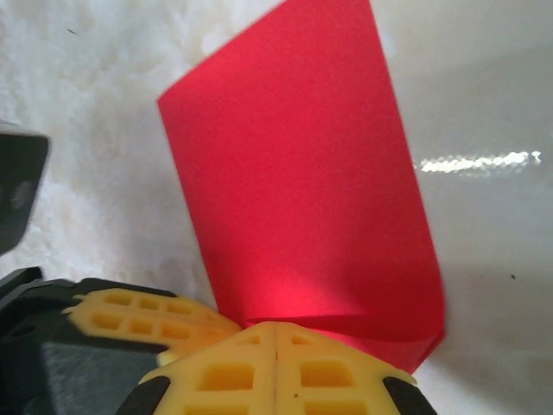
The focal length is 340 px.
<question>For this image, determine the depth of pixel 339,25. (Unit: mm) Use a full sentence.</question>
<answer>Pixel 339,25 lies at roughly 87mm from the camera.</answer>
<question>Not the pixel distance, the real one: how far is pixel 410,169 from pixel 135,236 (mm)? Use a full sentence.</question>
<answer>From pixel 410,169 to pixel 135,236 it is 152mm.</answer>
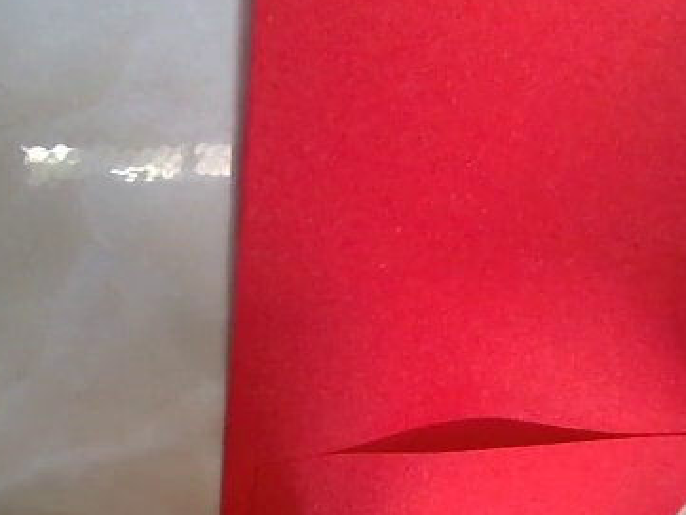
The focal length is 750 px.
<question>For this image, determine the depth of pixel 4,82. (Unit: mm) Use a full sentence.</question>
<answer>Pixel 4,82 lies at roughly 65mm from the camera.</answer>
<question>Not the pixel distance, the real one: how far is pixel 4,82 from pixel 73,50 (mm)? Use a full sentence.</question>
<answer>From pixel 4,82 to pixel 73,50 it is 7mm.</answer>
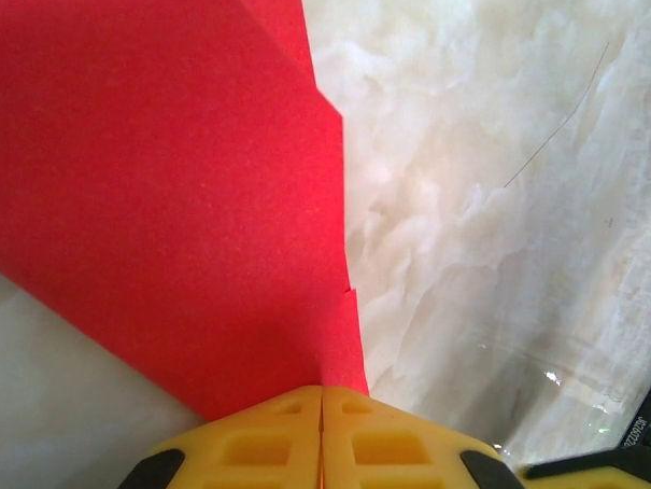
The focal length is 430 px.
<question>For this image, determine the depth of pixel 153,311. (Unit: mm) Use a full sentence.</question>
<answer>Pixel 153,311 lies at roughly 66mm from the camera.</answer>
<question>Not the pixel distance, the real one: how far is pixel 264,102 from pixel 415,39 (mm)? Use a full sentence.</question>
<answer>From pixel 264,102 to pixel 415,39 it is 41mm.</answer>
